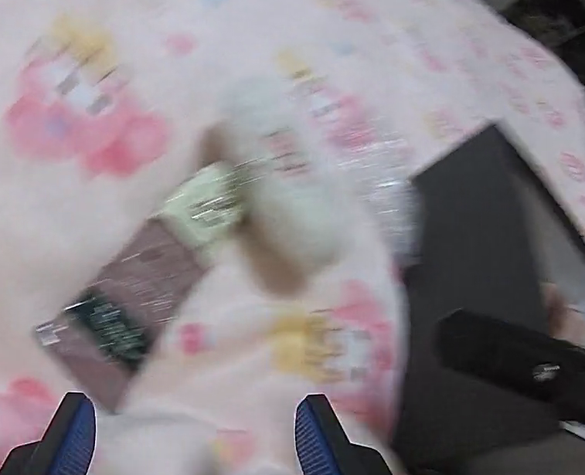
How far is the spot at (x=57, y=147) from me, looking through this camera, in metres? 0.18 m.
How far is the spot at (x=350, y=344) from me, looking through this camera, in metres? 0.24 m.
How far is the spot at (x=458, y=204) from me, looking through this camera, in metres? 0.32 m.
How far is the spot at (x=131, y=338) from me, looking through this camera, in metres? 0.17 m.
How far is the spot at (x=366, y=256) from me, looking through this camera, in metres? 0.29 m.
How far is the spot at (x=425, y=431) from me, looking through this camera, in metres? 0.24 m.
